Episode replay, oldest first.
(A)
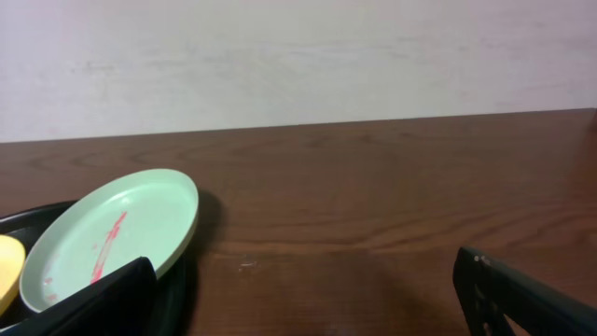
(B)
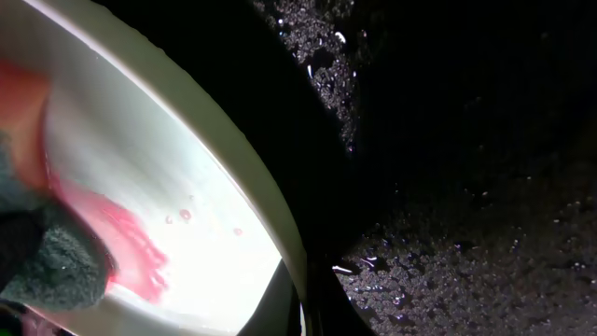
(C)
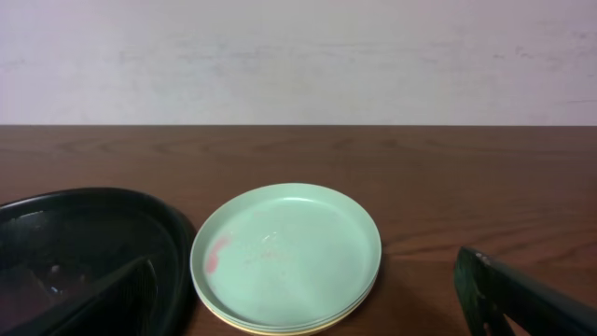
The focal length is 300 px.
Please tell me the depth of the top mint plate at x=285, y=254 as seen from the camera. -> 32.0 cm
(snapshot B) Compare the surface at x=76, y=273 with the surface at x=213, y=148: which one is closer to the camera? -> the surface at x=213, y=148
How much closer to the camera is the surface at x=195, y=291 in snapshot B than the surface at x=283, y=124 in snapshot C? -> 49.3 cm
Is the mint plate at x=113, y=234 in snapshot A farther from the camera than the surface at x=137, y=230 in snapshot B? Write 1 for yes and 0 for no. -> 1
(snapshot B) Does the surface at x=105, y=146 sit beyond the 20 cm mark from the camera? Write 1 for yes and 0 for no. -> 0
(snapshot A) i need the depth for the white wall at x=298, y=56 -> 55.6 cm
